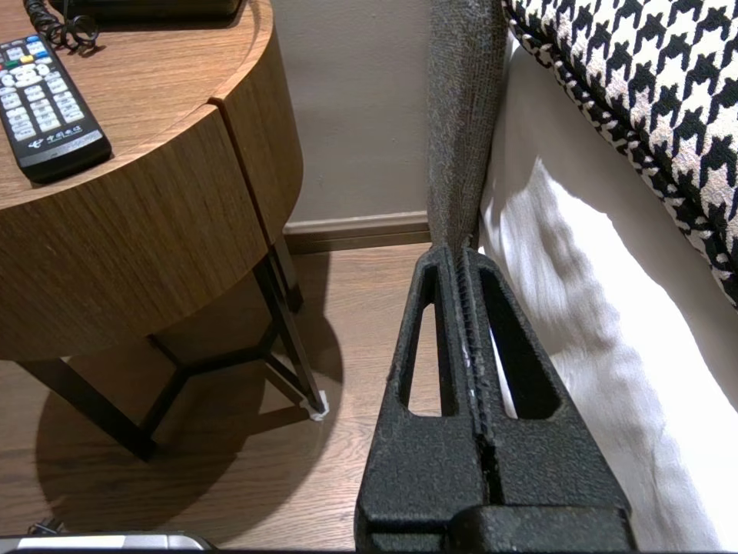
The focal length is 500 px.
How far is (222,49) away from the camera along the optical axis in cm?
42.9

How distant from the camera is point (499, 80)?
0.430 metres

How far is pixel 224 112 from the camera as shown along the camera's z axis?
0.370 metres

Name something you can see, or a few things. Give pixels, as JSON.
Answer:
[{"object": "bed sheet", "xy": [600, 339]}, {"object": "table", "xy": [161, 223]}]

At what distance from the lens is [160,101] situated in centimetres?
38.5

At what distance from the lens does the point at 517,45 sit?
16.22 inches
